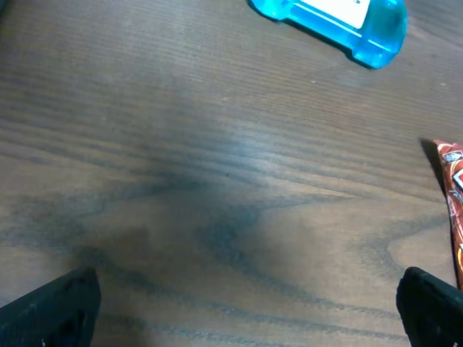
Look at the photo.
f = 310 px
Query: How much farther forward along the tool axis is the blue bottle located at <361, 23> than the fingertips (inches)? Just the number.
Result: 8.1
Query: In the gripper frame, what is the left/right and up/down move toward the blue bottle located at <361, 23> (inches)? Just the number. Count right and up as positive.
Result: +3.6, +2.8
